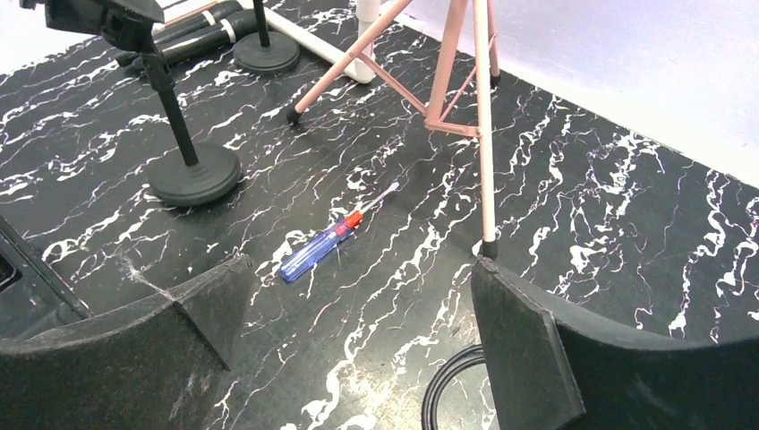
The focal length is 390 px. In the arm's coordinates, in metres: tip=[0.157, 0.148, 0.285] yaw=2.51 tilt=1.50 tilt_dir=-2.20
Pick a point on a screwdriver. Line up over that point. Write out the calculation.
Screwdriver: at (317, 248)
Where the gripper would land: (358, 404)
Error right in the image ≈ -0.051 m
Error up in the image ≈ 0.165 m
Image right, in the arm's axes = (cos(yaw), sin(yaw)) = (cos(2.51), sin(2.51)) = (-0.807, 0.590)
Image up, in the arm's axes = (-sin(yaw), cos(yaw)) = (-0.590, -0.807)
Move = error right × image right + error up × image up = -0.051 × (-0.807, 0.590) + 0.165 × (-0.590, -0.807) = (-0.056, -0.163) m
Target = tip + move = (0.157, 0.148) + (-0.056, -0.163) = (0.101, -0.015) m
Distance to move = √((-0.056)² + (-0.163)²) = 0.172 m
Lined up before moving (within 0.02 m)? 0.172 ≥ 0.02, so no
